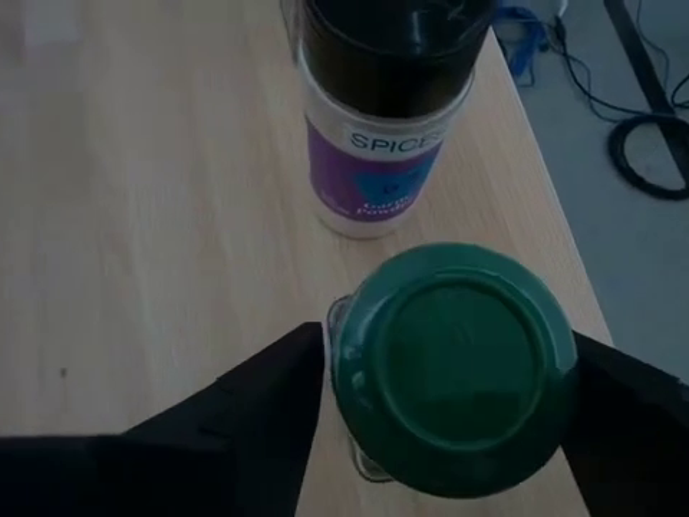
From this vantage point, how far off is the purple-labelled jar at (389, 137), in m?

I'd say 0.125 m.

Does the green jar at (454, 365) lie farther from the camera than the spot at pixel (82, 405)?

No

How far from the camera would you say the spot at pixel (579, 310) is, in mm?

199 mm from the camera.

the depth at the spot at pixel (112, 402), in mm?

324 mm or so.

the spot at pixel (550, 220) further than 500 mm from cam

No

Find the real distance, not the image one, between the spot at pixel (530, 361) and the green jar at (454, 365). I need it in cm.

1.3 cm or so.

